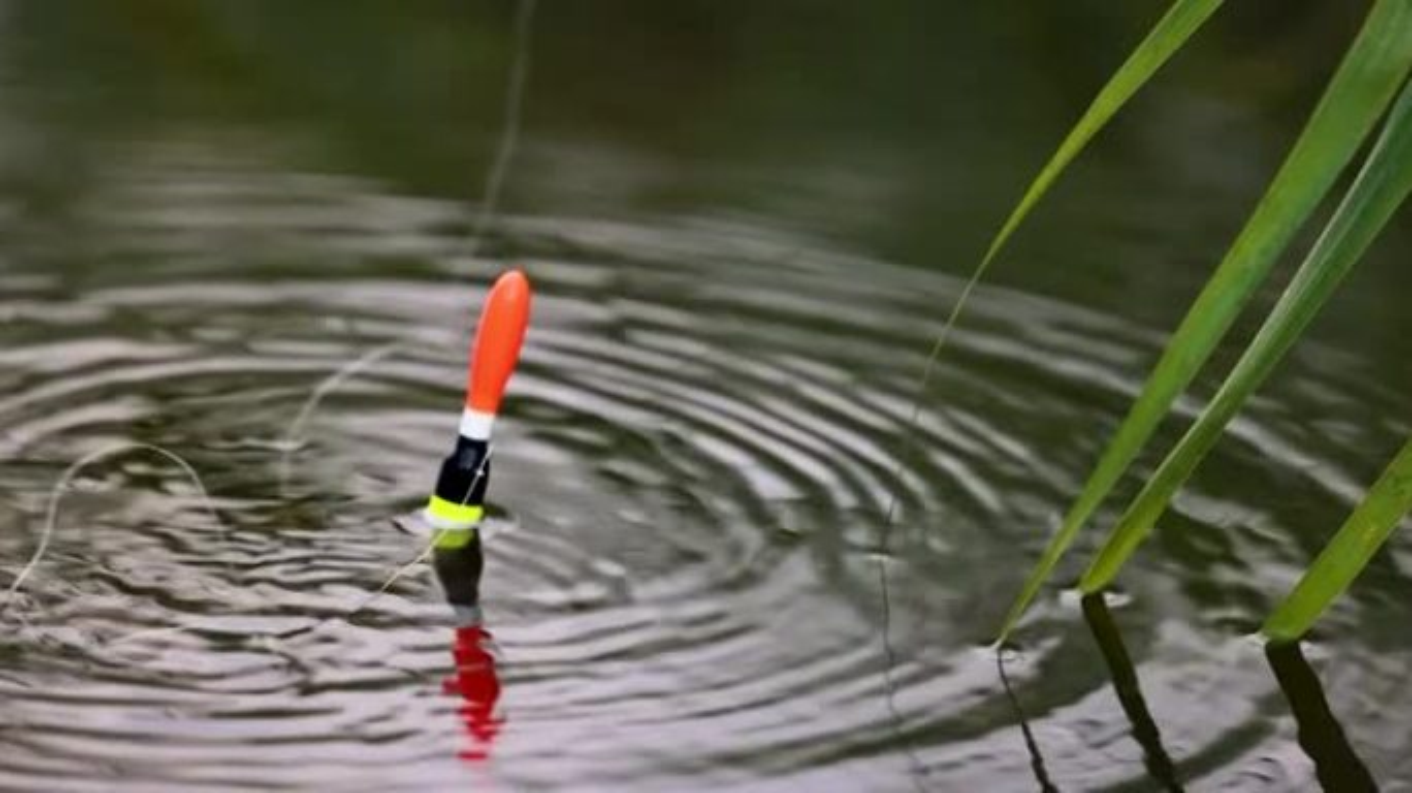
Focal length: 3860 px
Hey, which is nearer the camera, the spot at 112,184 or the spot at 38,550?
A. the spot at 38,550
B. the spot at 112,184

A

what is distance of the orange float tip to the camera
A. 146.0 centimetres
B. 103.7 centimetres
C. 73.7 centimetres

B

From where this photo was taken, how far away is the spot at 358,325?
A. 373.2 centimetres
B. 117.0 centimetres
C. 65.5 centimetres
D. 208.9 centimetres

B

What's the camera depth reading for the spot at 506,577?
A. 45.2 centimetres
B. 99.3 centimetres

B

need distance the orange float tip at 498,341 to the spot at 38,550
A. 19.8 centimetres
B. 13.6 centimetres
C. 29.0 centimetres
D. 9.3 centimetres

B

